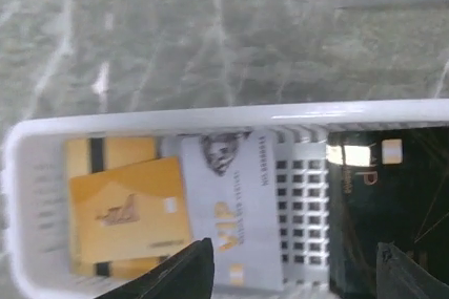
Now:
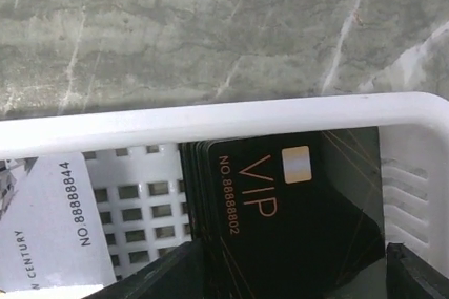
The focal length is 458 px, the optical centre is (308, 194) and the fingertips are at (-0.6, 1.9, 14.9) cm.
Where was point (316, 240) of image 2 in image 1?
[400, 202]
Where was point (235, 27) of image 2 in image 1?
[372, 67]
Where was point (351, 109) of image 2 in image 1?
[424, 109]
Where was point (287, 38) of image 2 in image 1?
[405, 73]
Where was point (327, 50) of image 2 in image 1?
[433, 81]
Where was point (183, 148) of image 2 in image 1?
[329, 137]
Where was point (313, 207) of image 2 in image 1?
[401, 181]
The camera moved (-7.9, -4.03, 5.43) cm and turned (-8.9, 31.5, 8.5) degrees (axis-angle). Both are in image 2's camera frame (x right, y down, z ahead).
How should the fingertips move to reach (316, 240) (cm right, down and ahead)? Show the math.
Same point in image 1: (400, 202)
Lens distortion: small
Corrected for the turn = (400, 202) rotated by (8.9, -31.5, -8.5) degrees = (134, 133)
Parallax in x = 134 − 316 = -182 px
Pixels from centre = 134 − 308 = -174 px
Depth = (focal length × move right − pixels from centre × move ahead) ÷ parallax = (458 × (-7.9) − (-174) × 5.43) ÷ (-182) = (-3618.2 − (-944.82)) ÷ (-182) = -2673.38 ÷ (-182) = 14.7 cm
Right of the camera = (x − centre x) × depth ÷ focal length = (316 − 308) × 14.7 ÷ 458 = 0.3 cm
Down from the camera = (y − centre y) × depth ÷ focal length = (240 − 194) × 14.7 ÷ 458 = 1.5 cm
From the fingertips = (right, down, depth) − fingertips = (0.3, 1.5, 14.7) − (-0.6, 1.9, 14.9) = (0.9, -0.4, -0.2) cm
Between the fingers? yes
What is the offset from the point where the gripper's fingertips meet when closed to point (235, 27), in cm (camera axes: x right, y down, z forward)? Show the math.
Same point in image 1: (372, 67)
Lens distortion: small
Corrected for the turn = (372, 67) rotated by (8.9, -31.5, -8.5) degrees = (74, -21)
Parallax in x = 74 − 235 = -161 px
Pixels from centre = 74 − 308 = -234 px
Depth = (focal length × move right − pixels from centre × move ahead) ÷ parallax = (458 × (-7.9) − (-234) × 5.43) ÷ (-161) = (-3618.2 − (-1270.62)) ÷ (-161) = -2347.58 ÷ (-161) = 14.6 cm
Right of the camera = (x − centre x) × depth ÷ focal length = (235 − 308) × 14.6 ÷ 458 = -2.3 cm
Down from the camera = (y − centre y) × depth ÷ focal length = (27 − 194) × 14.6 ÷ 458 = -5.3 cm
From the fingertips = (right, down, depth) − fingertips = (-2.3, -5.3, 14.6) − (-0.6, 1.9, 14.9) = (-1.7, -7.2, -0.3) cm
Between the fingers? no
